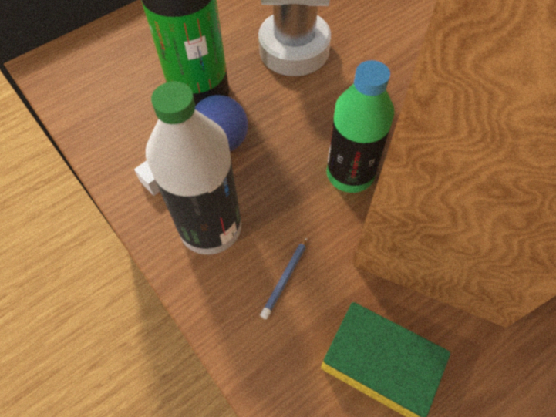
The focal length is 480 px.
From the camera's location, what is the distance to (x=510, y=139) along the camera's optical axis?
27.3cm

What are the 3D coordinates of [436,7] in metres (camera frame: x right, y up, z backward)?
(0.075, 0.095, -0.229)

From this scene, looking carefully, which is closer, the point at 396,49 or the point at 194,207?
the point at 194,207

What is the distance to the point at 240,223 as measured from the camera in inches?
20.38

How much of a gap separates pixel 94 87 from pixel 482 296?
524mm

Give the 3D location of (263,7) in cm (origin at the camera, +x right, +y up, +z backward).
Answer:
(-2.1, 29.3, -70.1)

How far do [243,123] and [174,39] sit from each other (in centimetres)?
11.3

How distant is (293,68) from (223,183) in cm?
26.5

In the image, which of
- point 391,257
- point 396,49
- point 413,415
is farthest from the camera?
point 396,49

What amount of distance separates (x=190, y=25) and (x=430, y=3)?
1.289 ft

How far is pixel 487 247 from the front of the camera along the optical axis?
37.3 cm

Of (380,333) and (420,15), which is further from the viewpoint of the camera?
(420,15)

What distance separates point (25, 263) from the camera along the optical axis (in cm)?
135.3

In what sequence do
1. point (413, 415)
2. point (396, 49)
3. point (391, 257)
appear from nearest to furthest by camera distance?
point (413, 415) < point (391, 257) < point (396, 49)

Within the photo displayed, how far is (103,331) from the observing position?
1260 mm

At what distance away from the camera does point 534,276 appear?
379 mm

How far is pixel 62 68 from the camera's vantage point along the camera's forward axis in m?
0.647

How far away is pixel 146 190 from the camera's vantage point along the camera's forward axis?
1.820 ft

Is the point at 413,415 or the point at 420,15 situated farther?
the point at 420,15

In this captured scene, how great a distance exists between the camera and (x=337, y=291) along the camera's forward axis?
0.495m

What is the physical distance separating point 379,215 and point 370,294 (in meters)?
0.123

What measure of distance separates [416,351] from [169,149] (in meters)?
0.275

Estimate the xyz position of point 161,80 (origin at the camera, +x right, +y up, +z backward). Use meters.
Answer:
(-0.154, 0.169, -0.635)
